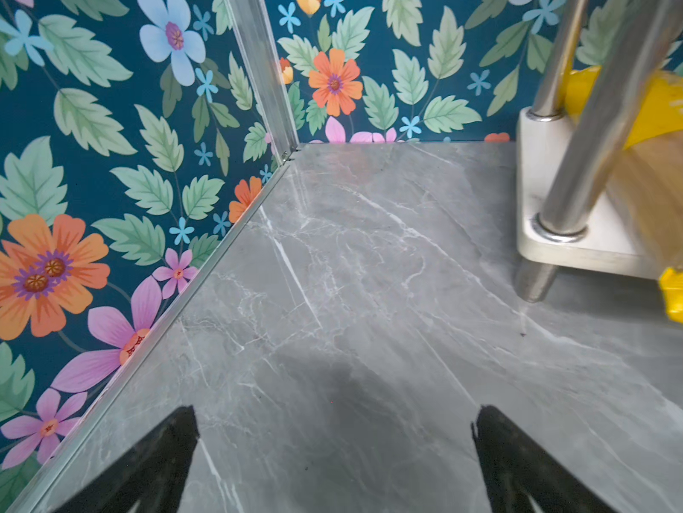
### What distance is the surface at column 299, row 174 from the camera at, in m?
0.427 meters

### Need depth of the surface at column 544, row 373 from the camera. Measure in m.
0.193 meters

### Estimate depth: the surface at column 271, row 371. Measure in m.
0.227 meters

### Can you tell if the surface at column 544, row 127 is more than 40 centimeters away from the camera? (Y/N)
N

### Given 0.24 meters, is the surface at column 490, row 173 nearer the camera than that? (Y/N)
N

